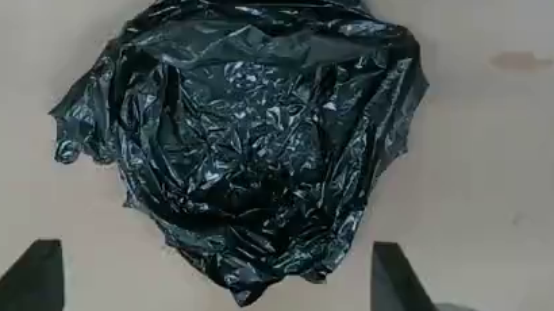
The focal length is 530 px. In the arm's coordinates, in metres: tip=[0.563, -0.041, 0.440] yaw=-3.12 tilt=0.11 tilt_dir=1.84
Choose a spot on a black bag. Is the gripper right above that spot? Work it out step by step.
Black bag: pixel (246, 114)
Spot straight below the gripper: (234, 54)
Offset right in the picture ≈ 0.011 m
Offset up in the picture ≈ -0.093 m
Picture right, in the arm's axes = (cos(yaw), sin(yaw)) = (cos(-3.12), sin(-3.12)) = (-1.000, -0.022)
Picture up, in the arm's axes = (-sin(yaw), cos(yaw)) = (0.022, -1.000)
Move = offset right × picture right + offset up × picture up = 0.011 × (-1.000, -0.022) + (-0.093) × (0.022, -1.000) = (-0.013, 0.093) m
Goal = tip + move = (0.563, -0.041) + (-0.013, 0.093) = (0.550, 0.052) m
Distance to move = √((-0.013)² + 0.093²) = 0.094 m
Lined up (within 0.02 m)? 0.094 ≥ 0.02, so no
